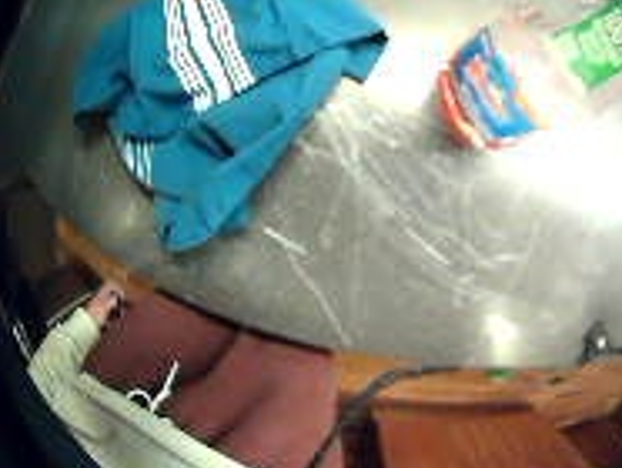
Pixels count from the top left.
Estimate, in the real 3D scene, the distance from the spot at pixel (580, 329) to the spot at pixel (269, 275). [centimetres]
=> 49.2 centimetres
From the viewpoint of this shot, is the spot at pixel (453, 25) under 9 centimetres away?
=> no
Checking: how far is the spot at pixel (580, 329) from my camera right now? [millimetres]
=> 287 millimetres
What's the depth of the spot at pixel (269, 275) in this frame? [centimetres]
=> 30.6 centimetres
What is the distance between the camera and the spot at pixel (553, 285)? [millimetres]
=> 275 millimetres
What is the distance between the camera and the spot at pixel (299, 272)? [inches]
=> 11.8 inches
